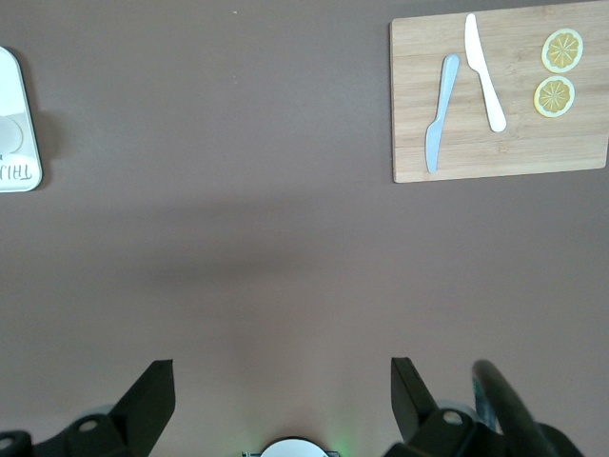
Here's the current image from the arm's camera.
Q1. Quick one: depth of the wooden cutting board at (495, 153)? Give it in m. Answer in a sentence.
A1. Measured from the camera, the wooden cutting board at (495, 153) is 0.567 meters away.

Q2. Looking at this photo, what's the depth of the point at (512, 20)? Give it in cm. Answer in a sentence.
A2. The camera sees the point at (512, 20) at a depth of 52.7 centimeters.

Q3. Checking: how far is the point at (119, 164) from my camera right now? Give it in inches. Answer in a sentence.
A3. The estimated depth of the point at (119, 164) from the camera is 23.3 inches.

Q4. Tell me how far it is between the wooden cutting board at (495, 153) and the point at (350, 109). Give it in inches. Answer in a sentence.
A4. The Euclidean distance from the wooden cutting board at (495, 153) to the point at (350, 109) measures 9.2 inches.

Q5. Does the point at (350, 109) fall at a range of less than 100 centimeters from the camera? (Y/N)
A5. Y

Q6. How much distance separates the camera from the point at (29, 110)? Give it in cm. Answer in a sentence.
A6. The camera sees the point at (29, 110) at a depth of 57.5 centimeters.

